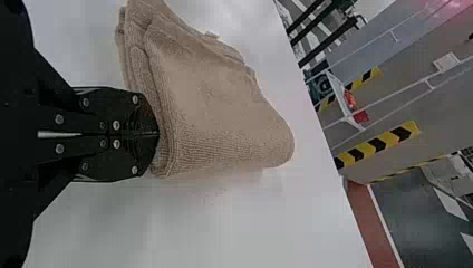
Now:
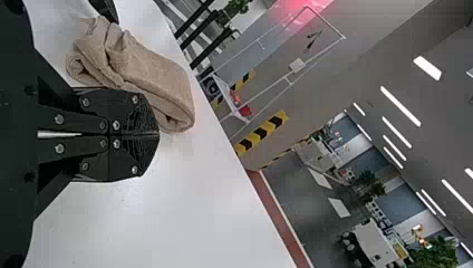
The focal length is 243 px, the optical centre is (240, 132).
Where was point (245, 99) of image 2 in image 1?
[364, 104]
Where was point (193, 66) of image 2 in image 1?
[305, 61]
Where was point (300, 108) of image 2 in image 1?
[441, 121]
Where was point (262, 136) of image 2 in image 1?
[379, 149]
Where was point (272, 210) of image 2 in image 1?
[378, 236]
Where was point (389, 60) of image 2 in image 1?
out of view
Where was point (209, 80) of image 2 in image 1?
[321, 77]
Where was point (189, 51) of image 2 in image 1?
[303, 44]
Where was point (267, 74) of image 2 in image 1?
[397, 73]
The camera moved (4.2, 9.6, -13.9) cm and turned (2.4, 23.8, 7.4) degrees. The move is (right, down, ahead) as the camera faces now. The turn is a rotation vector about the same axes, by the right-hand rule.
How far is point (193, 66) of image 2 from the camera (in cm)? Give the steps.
In image 1: (305, 61)
Lens distortion: small
With the camera's turn undone = (305, 61) rotated by (-2.4, -23.8, -7.4) degrees = (194, 72)
Shift in y = 72 - 66 = 6 px, too small to triangulate
Depth ≈ 238.7 cm
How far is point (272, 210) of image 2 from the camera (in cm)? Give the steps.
In image 1: (378, 236)
Lens distortion: small
With the camera's turn undone = (378, 236) rotated by (-2.4, -23.8, -7.4) degrees = (277, 223)
Shift in y = 223 - 210 = 13 px
Pixels from centre = 223 - 132 = 91 px
Depth = (focal length · move down - pixels from centre · move ahead) / shift = (243 · 9.6 - 91 · (-13.9)) / 13 = (2332.8 - (-1264.9)) / 13 = 3597.7 / 13 = 276.7 cm
